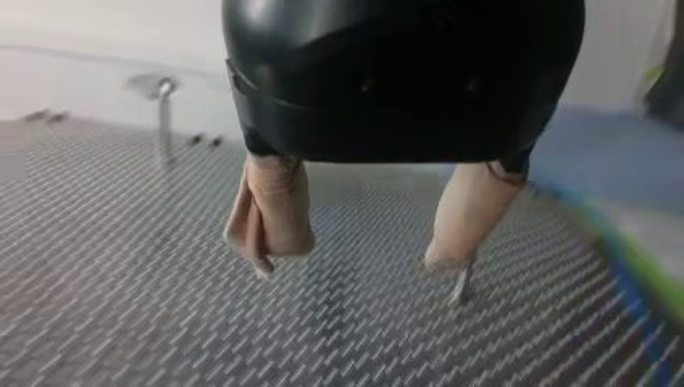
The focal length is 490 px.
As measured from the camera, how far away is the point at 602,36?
132.1 cm

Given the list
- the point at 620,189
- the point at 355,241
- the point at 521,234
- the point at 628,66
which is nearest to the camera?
the point at 355,241

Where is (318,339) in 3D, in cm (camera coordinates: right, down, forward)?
(-2.0, 9.0, 33.7)

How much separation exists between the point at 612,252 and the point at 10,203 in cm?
63.1

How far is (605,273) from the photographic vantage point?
1.673 ft

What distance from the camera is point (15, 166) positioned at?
0.548 m

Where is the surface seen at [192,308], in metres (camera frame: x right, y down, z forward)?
(-0.110, 0.071, 0.350)

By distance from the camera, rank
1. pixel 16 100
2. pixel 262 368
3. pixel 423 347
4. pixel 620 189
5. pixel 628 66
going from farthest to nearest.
pixel 628 66, pixel 16 100, pixel 620 189, pixel 423 347, pixel 262 368

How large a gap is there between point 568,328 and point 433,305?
4.31 inches

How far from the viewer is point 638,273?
1.715 feet

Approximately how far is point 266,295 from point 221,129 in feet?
2.917

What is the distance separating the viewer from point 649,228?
2.227ft

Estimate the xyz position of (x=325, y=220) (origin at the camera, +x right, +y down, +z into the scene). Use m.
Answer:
(-0.025, 0.012, 0.536)

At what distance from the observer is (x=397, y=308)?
38.9 cm

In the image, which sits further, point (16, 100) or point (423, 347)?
point (16, 100)

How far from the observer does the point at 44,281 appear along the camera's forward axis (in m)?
0.355

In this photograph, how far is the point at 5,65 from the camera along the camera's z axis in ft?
3.769

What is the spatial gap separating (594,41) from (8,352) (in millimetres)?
1450

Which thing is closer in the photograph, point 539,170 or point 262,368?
point 262,368

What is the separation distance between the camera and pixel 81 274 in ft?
1.210

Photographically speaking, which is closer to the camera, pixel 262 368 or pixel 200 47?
pixel 262 368

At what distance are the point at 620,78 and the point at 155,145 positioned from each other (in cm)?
125.2

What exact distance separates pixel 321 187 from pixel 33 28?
1.198 metres
